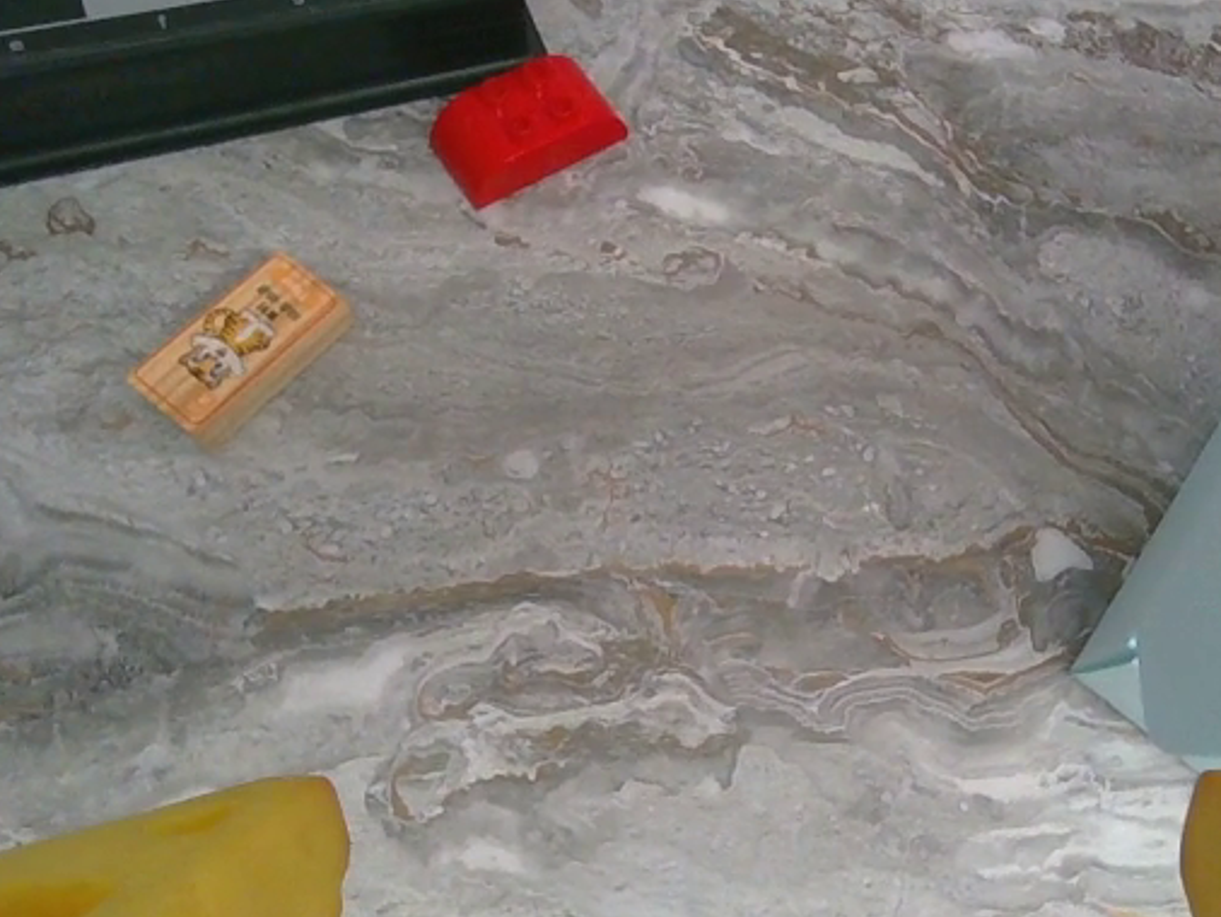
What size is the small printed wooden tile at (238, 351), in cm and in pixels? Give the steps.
True span ≈ 6.0 cm
Edge pixels: (170, 414), (320, 277)
Span in pixels = sqrt((320 - 170)^2 + (414 - 277)^2) = 203 px
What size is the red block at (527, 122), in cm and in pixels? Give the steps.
True span ≈ 5.9 cm
Edge pixels: (445, 163), (597, 89)
Span in pixels = sqrt((597 - 445)^2 + (163 - 89)^2) = 169 px
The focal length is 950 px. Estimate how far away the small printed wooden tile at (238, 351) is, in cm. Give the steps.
Depth = focal length * true span / span in pixels = 950 * 6.0 / 203 = 28.1 cm
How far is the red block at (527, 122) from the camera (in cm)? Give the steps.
Depth = focal length * true span / span in pixels = 950 * 5.9 / 169 = 33.2 cm
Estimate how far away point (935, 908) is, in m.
0.275
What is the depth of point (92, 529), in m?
0.272
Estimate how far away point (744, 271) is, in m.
0.338
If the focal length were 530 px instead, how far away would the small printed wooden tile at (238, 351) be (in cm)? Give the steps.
Depth = focal length * true span / span in pixels = 530 * 6.0 / 203 = 15.7 cm
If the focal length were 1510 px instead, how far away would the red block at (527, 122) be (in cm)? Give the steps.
Depth = focal length * true span / span in pixels = 1510 * 5.9 / 169 = 52.7 cm
